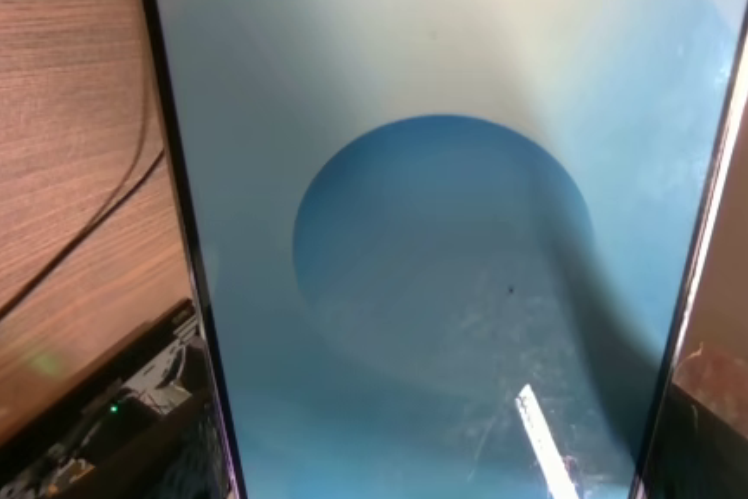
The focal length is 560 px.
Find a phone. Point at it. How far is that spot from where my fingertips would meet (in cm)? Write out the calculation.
Where the fingertips would meet: pixel (431, 413), depth ≈ 9.5 cm
Phone: pixel (454, 68), depth ≈ 7.2 cm
Forward = object depth - fingertip depth = 7.2 - 9.5 = -2.3 cm
Right of the fingertips ≈ 0.3 cm
Down from the fingertips ≈ -5.2 cm
Straight-line distance = √(forward² + right² + down²) = √((-2.3)² + 0.3² + (-5.2)²) = 5.7 cm
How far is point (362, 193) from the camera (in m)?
0.078
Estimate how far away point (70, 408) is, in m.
0.467
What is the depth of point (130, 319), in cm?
50.4
